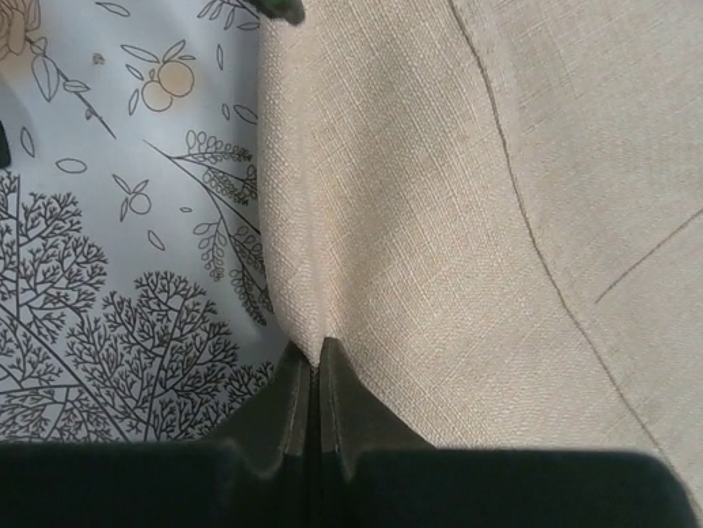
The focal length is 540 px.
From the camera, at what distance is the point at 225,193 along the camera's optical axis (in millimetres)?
151

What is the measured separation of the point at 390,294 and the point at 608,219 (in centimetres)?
8.4

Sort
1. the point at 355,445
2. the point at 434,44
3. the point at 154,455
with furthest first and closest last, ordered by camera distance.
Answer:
the point at 434,44
the point at 355,445
the point at 154,455

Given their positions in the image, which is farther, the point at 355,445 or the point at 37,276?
the point at 37,276

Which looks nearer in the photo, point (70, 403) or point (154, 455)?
point (154, 455)

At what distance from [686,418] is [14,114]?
23.5 centimetres

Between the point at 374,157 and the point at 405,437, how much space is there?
0.313ft

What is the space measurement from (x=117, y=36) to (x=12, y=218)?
57mm

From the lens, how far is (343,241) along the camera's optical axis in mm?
155

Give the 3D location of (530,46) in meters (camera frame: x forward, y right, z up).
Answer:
(0.172, 0.056, 0.068)

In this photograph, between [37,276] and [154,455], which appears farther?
[37,276]

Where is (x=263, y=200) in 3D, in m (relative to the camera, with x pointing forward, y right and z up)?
(0.142, -0.024, 0.017)

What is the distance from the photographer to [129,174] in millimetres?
143

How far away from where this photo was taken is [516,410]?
170 mm

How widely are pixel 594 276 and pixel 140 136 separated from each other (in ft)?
0.491

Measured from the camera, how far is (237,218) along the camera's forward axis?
152mm

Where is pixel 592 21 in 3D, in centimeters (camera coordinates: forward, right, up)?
(17.8, 7.7, 7.8)

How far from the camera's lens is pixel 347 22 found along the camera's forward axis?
0.509ft

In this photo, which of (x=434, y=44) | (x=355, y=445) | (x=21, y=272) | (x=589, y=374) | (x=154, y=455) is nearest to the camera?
(x=154, y=455)

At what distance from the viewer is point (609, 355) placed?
0.184 meters

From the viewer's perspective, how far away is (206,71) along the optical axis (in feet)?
0.496

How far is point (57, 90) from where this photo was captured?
0.139m
